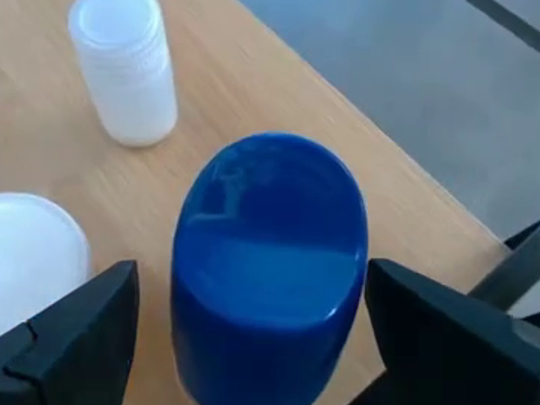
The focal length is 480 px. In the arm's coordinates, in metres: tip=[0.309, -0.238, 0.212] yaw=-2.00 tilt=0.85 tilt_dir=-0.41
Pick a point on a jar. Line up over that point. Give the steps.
Jar: pixel (267, 273)
Going straight down, the gripper lands at: (261, 277)
Offset right in the picture: about 0.000 m
Offset up in the picture: about -0.004 m
Picture right, in the arm's axes = (cos(yaw), sin(yaw)) = (cos(-2.00), sin(-2.00)) = (-0.416, -0.909)
Picture up, in the arm's axes = (-sin(yaw), cos(yaw)) = (0.909, -0.416)
Move = offset right * picture right + offset up * picture up = 0.000 * (-0.416, -0.909) + (-0.004) * (0.909, -0.416) = (-0.004, 0.002) m
Goal = tip + move = (0.309, -0.238) + (-0.004, 0.002) = (0.305, -0.236) m
Length of the move = sqrt((-0.004)^2 + 0.002^2) = 0.004 m
Lined up before moving (within 0.02 m)? 0.004 < 0.02, so yes
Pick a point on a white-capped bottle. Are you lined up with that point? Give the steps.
White-capped bottle: pixel (123, 66)
Going straight down, the gripper lands at: (261, 277)
Offset right in the picture: about -0.042 m
Offset up in the picture: about 0.080 m
Picture right, in the arm's axes = (cos(yaw), sin(yaw)) = (cos(-2.00), sin(-2.00)) = (-0.416, -0.909)
Picture up, in the arm's axes = (-sin(yaw), cos(yaw)) = (0.909, -0.416)
Move = offset right * picture right + offset up * picture up = -0.042 * (-0.416, -0.909) + 0.080 * (0.909, -0.416) = (0.090, 0.005) m
Goal = tip + move = (0.309, -0.238) + (0.090, 0.005) = (0.399, -0.233) m
Length of the move = sqrt(0.090^2 + 0.005^2) = 0.090 m
Lined up (within 0.02 m)? 0.090 >= 0.02, so no
